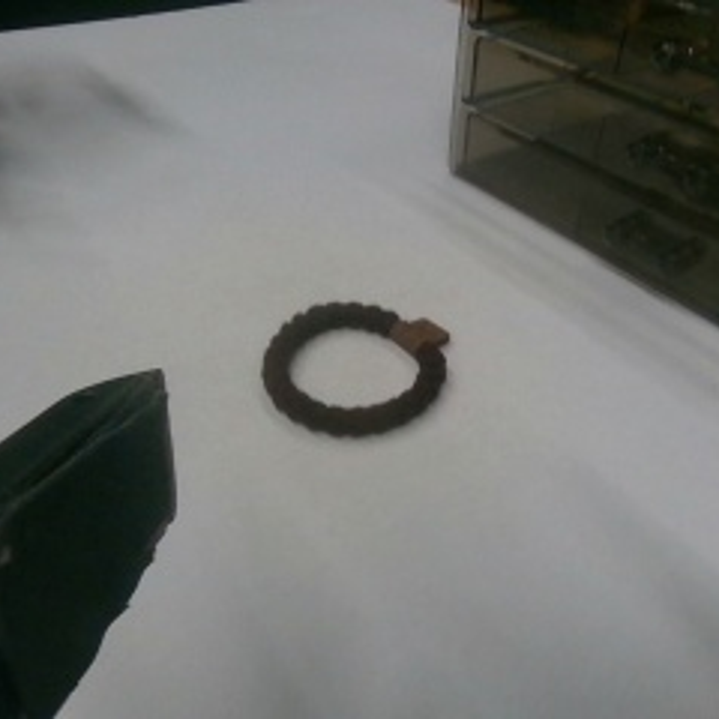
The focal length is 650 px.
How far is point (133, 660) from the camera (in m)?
0.145
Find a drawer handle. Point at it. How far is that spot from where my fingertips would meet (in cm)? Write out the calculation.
Where the fingertips would meet: pixel (473, 397), depth ≈ 11.2 cm
Drawer handle: pixel (636, 232), depth ≈ 25.6 cm
Forward = object depth − fingertip depth = 25.6 − 11.2 = 14.4 cm
Right of the fingertips ≈ 7.6 cm
Down from the fingertips ≈ -5.6 cm
Distance = √(forward² + right² + down²) = √(14.4² + 7.6² + (-5.6)²) = 17.2 cm
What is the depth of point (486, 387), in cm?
21.5
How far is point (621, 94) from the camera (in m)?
0.239
